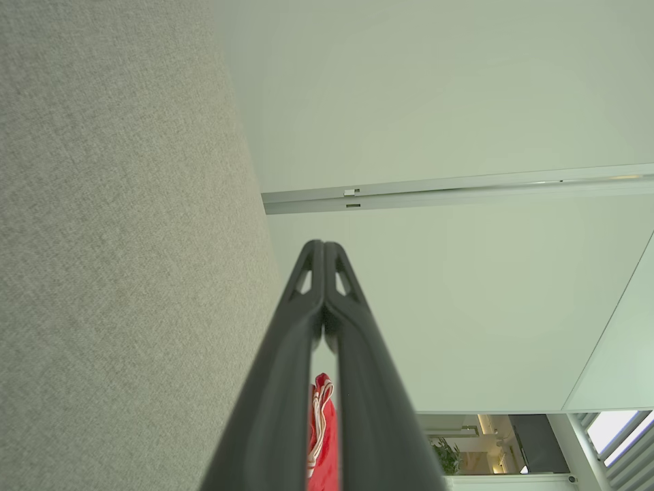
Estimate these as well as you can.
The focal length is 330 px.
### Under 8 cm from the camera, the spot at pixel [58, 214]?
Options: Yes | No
No

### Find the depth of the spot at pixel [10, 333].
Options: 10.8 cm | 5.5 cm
10.8 cm

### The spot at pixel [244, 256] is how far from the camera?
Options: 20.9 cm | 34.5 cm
34.5 cm

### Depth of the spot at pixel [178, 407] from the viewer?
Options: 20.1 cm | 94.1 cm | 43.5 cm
20.1 cm

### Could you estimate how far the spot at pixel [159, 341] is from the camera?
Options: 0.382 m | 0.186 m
0.186 m

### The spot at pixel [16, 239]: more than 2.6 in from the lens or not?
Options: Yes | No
Yes

